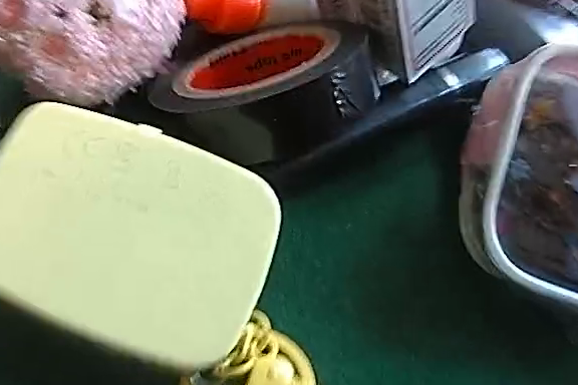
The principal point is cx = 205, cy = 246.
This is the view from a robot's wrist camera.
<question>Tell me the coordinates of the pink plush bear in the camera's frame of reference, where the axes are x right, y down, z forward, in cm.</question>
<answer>(-3.0, -5.4, 15.2)</answer>
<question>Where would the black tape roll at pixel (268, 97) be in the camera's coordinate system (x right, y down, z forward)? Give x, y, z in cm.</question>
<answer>(1.5, -3.1, 14.1)</answer>
